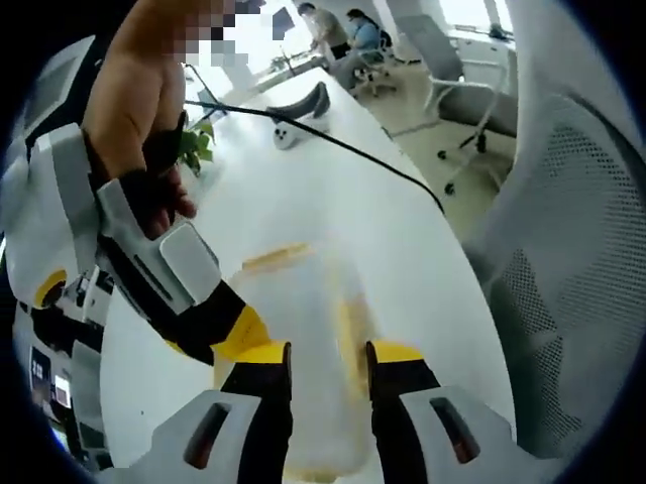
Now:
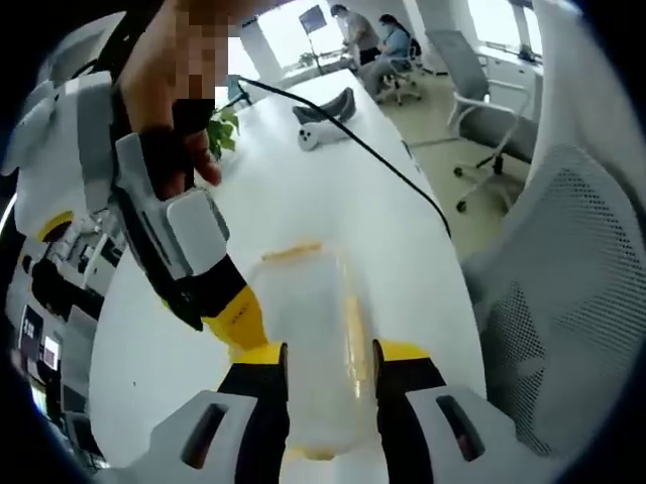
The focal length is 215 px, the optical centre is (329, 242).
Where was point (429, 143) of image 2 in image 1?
[409, 131]
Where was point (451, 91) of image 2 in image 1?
[426, 75]
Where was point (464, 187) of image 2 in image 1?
[450, 169]
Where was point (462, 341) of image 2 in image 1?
[472, 327]
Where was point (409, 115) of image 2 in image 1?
[386, 105]
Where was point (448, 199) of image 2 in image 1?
[436, 182]
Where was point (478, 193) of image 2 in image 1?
[465, 173]
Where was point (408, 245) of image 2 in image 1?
[399, 232]
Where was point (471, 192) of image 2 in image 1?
[457, 173]
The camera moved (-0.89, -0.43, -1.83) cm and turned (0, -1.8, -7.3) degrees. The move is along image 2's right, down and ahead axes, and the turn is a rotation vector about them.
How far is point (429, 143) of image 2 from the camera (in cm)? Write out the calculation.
In image 1: (409, 131)
Lens distortion: too large to triangulate
Depth by eye: about 154.8 cm
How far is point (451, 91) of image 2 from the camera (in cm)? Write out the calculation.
In image 1: (426, 75)
Lens distortion: too large to triangulate
Depth by eye: about 218.2 cm
